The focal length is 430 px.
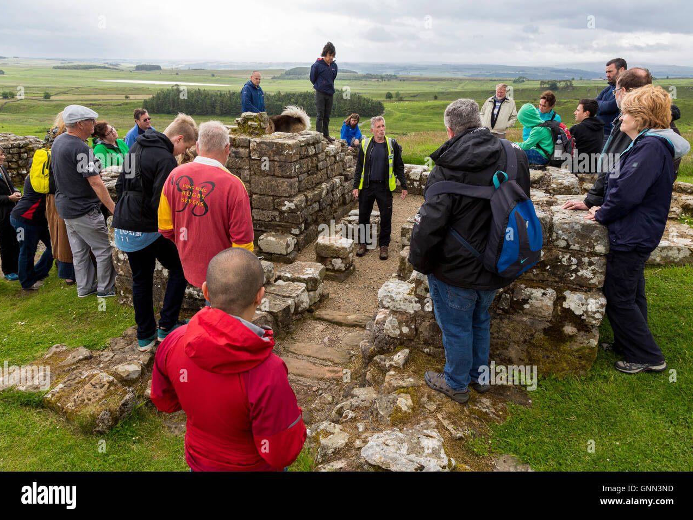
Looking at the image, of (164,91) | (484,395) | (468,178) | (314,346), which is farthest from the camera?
(164,91)

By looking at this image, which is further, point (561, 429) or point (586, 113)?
point (586, 113)

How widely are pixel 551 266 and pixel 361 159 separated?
5.24 meters

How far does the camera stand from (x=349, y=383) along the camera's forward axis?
4.75 meters

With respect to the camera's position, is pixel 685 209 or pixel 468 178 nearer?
pixel 468 178

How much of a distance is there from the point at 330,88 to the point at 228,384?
11264 mm

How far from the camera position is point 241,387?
6.65 ft

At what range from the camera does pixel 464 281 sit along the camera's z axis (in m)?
3.27

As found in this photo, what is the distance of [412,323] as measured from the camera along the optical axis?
4299 mm

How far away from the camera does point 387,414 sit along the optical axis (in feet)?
11.7

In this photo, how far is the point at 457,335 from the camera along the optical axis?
11.4 feet

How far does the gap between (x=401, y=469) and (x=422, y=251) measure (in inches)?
60.2

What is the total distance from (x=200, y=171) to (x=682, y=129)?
34791 mm

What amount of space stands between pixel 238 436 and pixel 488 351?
2.38 meters

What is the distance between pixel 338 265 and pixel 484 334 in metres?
4.79

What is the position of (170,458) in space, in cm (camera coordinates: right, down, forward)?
(-151, 170, 371)

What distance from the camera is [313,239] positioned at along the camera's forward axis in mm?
10033

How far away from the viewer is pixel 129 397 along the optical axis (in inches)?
163

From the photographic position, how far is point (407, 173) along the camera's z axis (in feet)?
42.7

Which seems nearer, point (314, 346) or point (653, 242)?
point (653, 242)

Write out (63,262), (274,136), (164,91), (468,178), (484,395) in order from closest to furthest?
(468,178) < (484,395) < (63,262) < (274,136) < (164,91)
